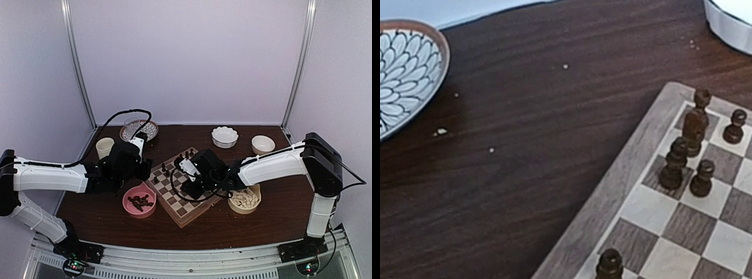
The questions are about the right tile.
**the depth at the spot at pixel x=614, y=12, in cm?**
Depth: 47.4 cm.

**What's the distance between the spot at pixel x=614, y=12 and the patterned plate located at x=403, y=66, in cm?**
About 24.9 cm.

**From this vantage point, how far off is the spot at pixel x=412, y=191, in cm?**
Approximately 31.7 cm.

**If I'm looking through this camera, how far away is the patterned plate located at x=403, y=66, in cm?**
Roughly 41.3 cm from the viewpoint.

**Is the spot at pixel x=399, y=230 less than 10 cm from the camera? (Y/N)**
N

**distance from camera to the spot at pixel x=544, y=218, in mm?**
Approximately 296 mm.

